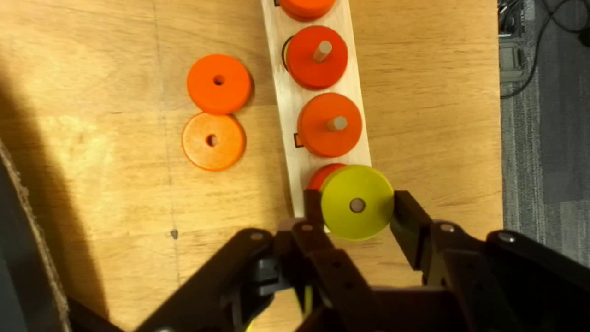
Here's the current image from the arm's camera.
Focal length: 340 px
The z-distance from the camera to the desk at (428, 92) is 23 centimetres.
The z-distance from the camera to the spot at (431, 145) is 24 centimetres.
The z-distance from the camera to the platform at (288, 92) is 21 centimetres.
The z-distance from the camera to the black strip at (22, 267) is 16 centimetres.
